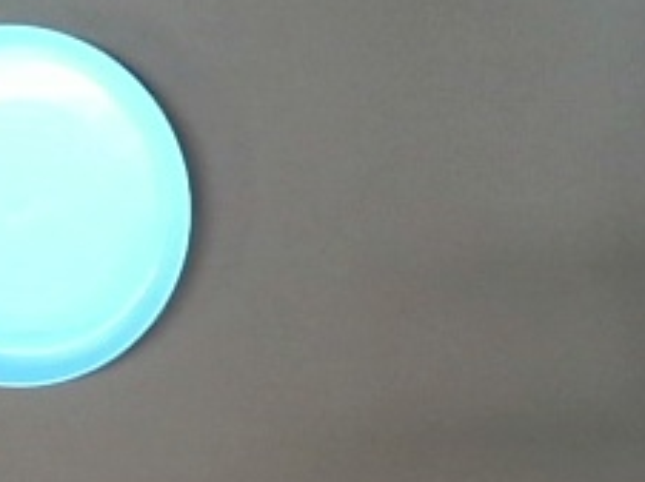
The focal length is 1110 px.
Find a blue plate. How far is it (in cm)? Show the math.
Position in the image: (12, 175)
Opposite edges: (12, 27), (12, 386)
Size in the image = 386 − 27 = 359 px
True size ≈ 18.4 cm
Distance = focal length × true size / size in the image = 1110 × 18.4 / 359 = 56.9 cm
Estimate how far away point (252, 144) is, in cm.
57.1
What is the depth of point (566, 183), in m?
0.57
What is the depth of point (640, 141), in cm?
56.0
